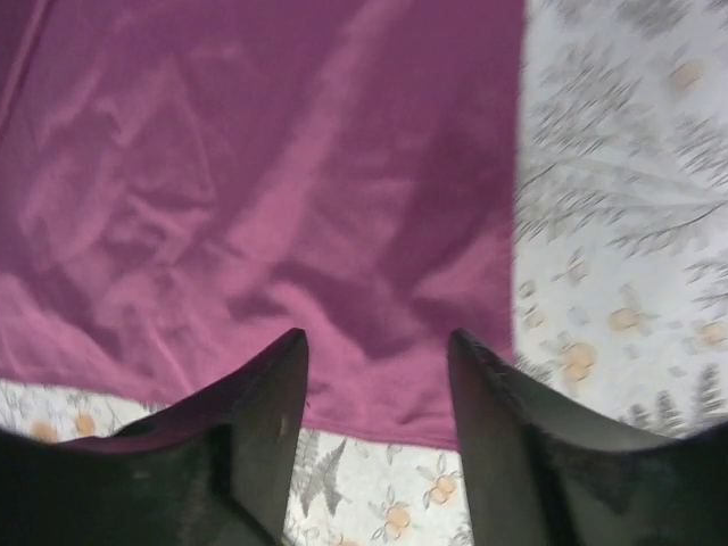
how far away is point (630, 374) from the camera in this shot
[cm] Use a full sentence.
The distance from the camera to point (630, 374) comes out to 20.5cm.
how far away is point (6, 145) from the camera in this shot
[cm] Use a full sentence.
The distance from the camera to point (6, 145) comes out to 36.0cm.
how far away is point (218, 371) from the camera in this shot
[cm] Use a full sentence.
The distance from the camera to point (218, 371) comes out to 30.3cm.
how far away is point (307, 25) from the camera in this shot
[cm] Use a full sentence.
The distance from the camera to point (307, 25) comes out to 24.6cm.
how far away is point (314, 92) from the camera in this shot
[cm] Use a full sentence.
The distance from the camera to point (314, 92) comes out to 24.9cm.
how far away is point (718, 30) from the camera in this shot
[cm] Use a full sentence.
The distance from the camera to point (718, 30) comes out to 17.6cm.
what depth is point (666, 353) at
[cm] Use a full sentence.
Seen from the camera, point (666, 353) lies at a depth of 19.8cm.
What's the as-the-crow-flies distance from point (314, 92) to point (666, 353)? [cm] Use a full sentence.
The actual distance between point (314, 92) and point (666, 353) is close to 20.1cm.
